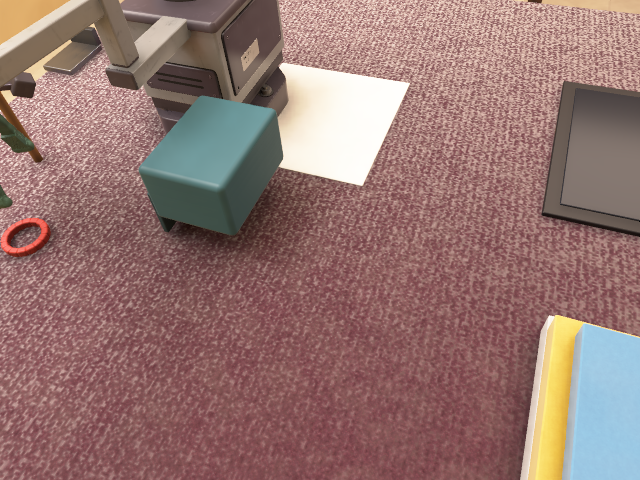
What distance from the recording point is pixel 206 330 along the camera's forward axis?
63.0 cm

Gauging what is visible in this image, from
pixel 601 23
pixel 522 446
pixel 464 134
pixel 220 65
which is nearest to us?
pixel 522 446

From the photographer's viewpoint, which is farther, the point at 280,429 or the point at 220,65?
the point at 220,65

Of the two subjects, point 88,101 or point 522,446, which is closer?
point 522,446

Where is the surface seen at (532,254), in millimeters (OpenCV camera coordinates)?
(275, 19, 669)

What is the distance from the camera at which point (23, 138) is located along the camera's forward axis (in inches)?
29.34

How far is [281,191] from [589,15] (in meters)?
0.75

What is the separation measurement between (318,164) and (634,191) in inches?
17.60

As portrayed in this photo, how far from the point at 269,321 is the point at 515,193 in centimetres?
39.4

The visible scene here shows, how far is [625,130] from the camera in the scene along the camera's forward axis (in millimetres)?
791

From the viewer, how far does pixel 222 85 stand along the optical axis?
747mm

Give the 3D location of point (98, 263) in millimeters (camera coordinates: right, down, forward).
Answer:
(-303, 32, 707)

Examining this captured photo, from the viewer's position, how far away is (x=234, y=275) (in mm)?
679

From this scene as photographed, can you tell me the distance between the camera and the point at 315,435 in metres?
0.54

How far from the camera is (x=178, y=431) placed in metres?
0.55

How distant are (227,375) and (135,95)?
1.987 feet

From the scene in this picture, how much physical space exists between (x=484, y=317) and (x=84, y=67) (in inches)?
35.27

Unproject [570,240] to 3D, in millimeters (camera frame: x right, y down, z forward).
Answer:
(329, 1, 679)

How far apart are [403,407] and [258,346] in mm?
180

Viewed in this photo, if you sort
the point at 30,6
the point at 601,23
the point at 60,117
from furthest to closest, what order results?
1. the point at 30,6
2. the point at 601,23
3. the point at 60,117

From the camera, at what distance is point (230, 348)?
2.007 ft

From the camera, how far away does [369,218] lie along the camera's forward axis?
0.73 m

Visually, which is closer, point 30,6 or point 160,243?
point 160,243
